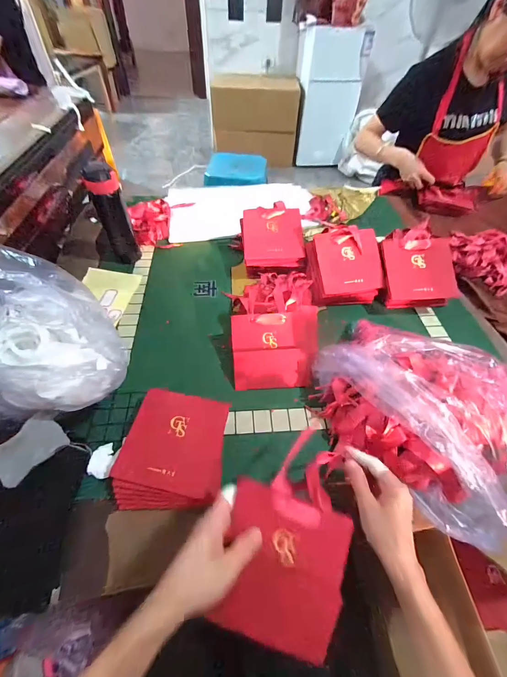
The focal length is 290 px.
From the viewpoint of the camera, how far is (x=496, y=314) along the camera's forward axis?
2.104 feet

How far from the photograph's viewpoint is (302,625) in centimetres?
30.7

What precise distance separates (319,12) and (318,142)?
1.990 ft

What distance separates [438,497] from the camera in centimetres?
39.6

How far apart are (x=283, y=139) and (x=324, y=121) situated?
0.32 meters

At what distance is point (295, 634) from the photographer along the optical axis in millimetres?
306

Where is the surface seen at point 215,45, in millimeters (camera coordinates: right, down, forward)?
(-245, -1876, 1839)

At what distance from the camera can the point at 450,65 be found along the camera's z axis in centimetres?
84.0

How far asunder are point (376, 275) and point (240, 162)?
961 mm

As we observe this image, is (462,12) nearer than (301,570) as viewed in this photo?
No

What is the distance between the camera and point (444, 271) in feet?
1.97

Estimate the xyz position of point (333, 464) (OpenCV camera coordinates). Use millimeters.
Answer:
(123, 193, 441)

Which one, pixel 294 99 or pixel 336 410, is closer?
pixel 336 410

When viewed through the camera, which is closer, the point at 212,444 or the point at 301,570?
the point at 301,570

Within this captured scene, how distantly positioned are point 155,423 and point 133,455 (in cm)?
5.3

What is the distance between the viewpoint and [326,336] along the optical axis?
0.62 metres

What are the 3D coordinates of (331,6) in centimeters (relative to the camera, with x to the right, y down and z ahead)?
(42.2, -180.5, 156.5)

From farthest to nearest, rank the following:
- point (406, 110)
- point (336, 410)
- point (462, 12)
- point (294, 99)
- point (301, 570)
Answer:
1. point (294, 99)
2. point (462, 12)
3. point (406, 110)
4. point (336, 410)
5. point (301, 570)

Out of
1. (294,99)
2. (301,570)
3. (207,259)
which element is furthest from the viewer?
(294,99)

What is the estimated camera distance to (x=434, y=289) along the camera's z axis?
0.60 m

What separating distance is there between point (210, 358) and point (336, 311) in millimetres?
296

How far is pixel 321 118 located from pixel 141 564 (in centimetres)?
239.1

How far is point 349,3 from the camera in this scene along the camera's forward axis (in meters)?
1.54
